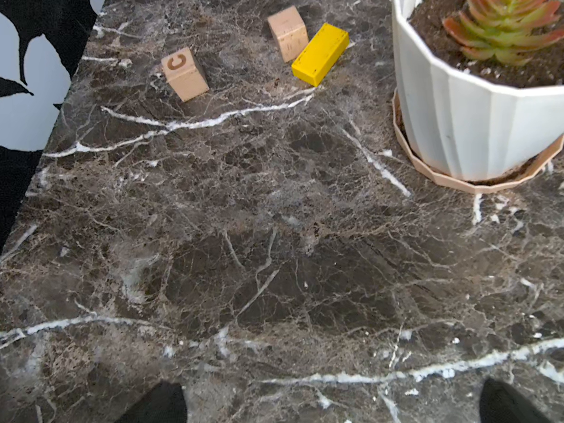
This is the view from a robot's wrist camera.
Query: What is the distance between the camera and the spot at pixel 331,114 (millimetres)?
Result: around 302mm
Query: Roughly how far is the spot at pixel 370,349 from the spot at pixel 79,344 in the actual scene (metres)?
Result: around 0.230m
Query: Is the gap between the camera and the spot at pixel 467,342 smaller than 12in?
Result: yes
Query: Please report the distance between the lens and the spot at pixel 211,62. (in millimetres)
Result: around 361mm
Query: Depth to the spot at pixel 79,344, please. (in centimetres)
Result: around 29.0cm
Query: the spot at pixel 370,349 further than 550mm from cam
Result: no
